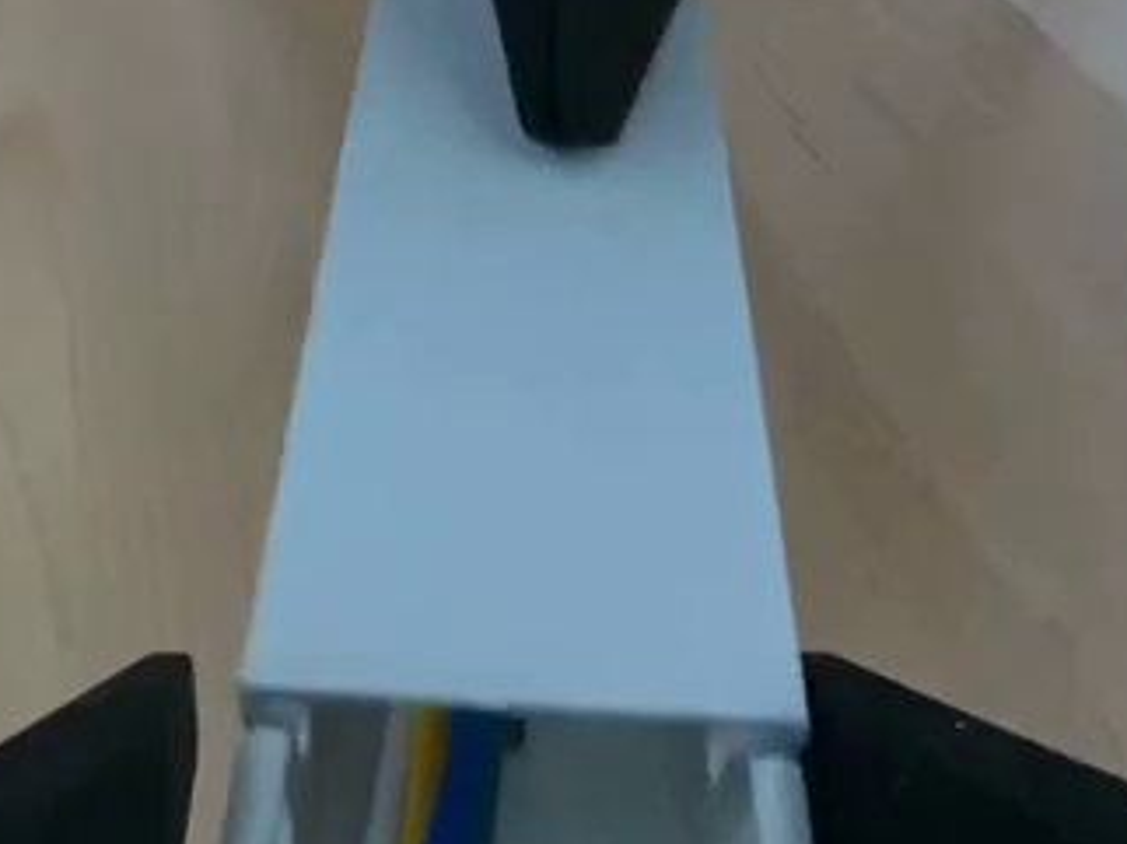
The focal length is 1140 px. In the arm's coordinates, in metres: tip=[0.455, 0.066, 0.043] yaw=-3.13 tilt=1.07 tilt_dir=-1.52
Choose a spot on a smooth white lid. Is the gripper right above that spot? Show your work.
Smooth white lid: at (537, 429)
Going straight down, the gripper lands at: (509, 705)
Error right in the picture: about 0.003 m
Error up in the picture: about 0.022 m
Picture right, in the arm's axes = (cos(yaw), sin(yaw)) = (cos(-3.13), sin(-3.13)) = (-1.000, -0.012)
Picture up, in the arm's axes = (-sin(yaw), cos(yaw)) = (0.012, -1.000)
Move = error right * picture right + error up * picture up = 0.003 * (-1.000, -0.012) + 0.022 * (0.012, -1.000) = (-0.003, -0.022) m
New position = tip + move = (0.455, 0.066) + (-0.003, -0.022) = (0.452, 0.044) m
Length of the move = sqrt((-0.003)^2 + (-0.022)^2) = 0.022 m
Lined up (within 0.02 m)? 0.022 >= 0.02, so no
